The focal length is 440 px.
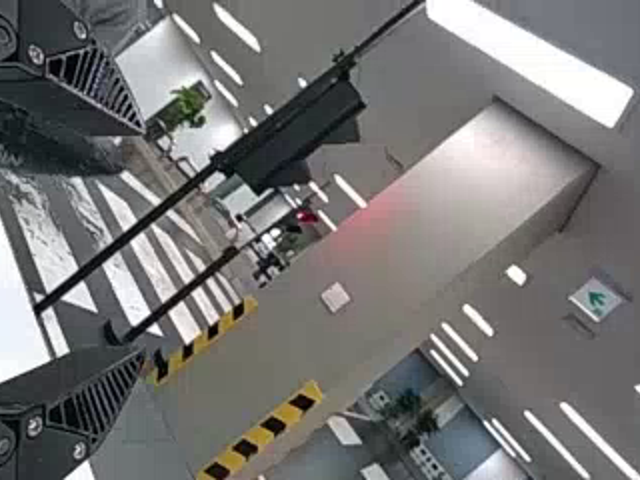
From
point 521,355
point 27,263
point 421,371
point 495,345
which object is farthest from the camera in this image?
point 421,371

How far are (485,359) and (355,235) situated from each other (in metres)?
6.053

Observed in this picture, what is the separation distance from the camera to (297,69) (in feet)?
19.053

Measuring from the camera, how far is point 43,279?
2.304 m

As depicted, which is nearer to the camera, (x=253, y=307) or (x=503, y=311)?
(x=253, y=307)

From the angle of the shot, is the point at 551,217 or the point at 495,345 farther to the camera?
the point at 495,345

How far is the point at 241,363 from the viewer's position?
2399 millimetres

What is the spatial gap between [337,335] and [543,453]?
28.631ft

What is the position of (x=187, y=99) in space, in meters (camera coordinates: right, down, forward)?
(-2.873, -3.042, 9.175)

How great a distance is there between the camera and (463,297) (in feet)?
8.890

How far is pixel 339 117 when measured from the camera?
2.099 m

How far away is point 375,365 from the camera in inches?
99.16

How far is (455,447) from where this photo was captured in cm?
1216.6

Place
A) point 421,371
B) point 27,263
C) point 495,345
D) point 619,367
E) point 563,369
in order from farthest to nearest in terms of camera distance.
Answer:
point 421,371, point 495,345, point 563,369, point 619,367, point 27,263

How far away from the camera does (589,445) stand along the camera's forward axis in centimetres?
606.1

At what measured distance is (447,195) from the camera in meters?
2.513

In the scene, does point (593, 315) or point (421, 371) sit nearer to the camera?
point (593, 315)

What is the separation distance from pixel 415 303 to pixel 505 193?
2.605ft

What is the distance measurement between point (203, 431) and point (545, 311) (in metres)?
3.415

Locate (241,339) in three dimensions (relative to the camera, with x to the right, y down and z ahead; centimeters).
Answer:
(-45.4, 56.4, 246.0)

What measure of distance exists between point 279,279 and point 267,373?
539 millimetres

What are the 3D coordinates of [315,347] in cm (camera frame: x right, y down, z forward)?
(-3.1, 57.4, 233.9)

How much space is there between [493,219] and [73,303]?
238.2cm
